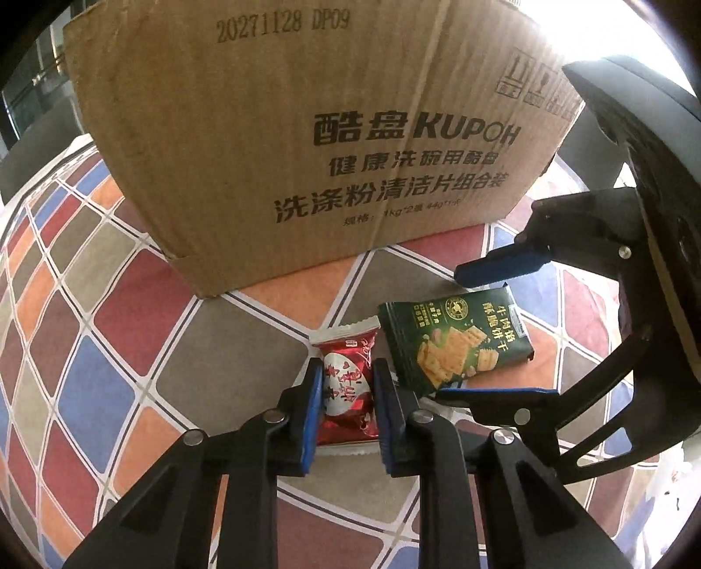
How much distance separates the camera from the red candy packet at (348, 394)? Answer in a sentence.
I'd say 10.1 cm.
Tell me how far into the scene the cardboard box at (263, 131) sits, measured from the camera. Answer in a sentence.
It's 6.5 cm away.
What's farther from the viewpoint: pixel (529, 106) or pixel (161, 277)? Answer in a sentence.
It's pixel (161, 277).
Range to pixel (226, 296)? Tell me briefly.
Maybe 14.0 cm.
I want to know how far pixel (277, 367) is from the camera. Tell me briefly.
Around 12.7 cm.
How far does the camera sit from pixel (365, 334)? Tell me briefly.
Somewhere near 12.3 cm.
